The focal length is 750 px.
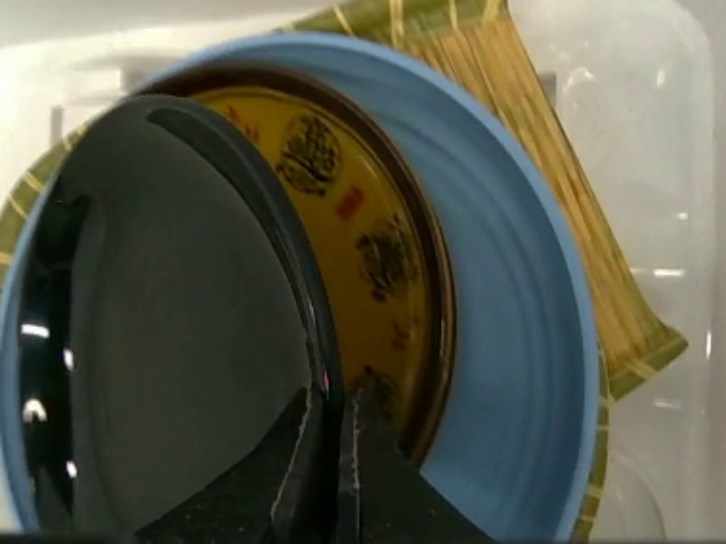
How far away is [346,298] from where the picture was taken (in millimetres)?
202

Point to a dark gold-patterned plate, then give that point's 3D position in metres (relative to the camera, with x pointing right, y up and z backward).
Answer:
(377, 264), at (0.004, 0.002, -0.198)

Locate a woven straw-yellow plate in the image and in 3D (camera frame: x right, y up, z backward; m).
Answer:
[558,140], at (0.057, 0.038, -0.222)

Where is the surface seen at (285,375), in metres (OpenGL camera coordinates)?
(-0.016, -0.021, -0.150)

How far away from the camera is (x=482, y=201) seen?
194 millimetres

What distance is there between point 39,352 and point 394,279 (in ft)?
0.331

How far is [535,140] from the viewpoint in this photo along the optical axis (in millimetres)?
223

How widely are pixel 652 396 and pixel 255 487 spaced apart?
7.19 inches

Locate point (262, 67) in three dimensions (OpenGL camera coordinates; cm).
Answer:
(-2.8, 5.7, -21.3)

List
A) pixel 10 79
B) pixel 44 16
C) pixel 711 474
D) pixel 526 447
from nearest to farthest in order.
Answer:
pixel 526 447
pixel 711 474
pixel 44 16
pixel 10 79

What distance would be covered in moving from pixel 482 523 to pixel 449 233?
0.247ft

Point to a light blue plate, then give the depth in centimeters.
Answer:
(520, 350), 18.6 centimeters

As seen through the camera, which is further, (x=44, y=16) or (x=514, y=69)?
(x=44, y=16)

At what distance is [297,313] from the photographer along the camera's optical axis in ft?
0.488

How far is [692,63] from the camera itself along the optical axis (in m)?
0.239

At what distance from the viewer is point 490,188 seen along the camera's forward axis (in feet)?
0.632

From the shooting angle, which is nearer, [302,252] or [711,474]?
[302,252]

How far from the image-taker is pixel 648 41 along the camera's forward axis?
0.245 metres

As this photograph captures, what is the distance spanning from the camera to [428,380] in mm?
191

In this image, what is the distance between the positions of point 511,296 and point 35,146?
22.4cm
